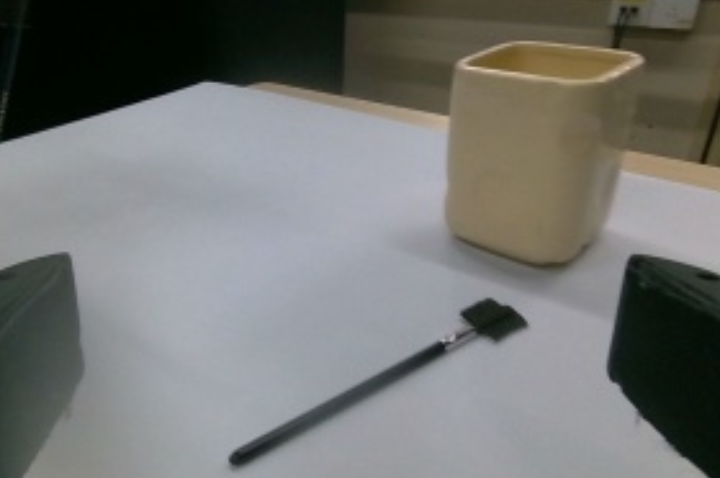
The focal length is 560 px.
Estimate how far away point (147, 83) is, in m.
1.372
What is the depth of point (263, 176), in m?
0.471
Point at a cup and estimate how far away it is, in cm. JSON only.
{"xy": [543, 96], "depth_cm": 27.6}
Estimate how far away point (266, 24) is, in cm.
155.1
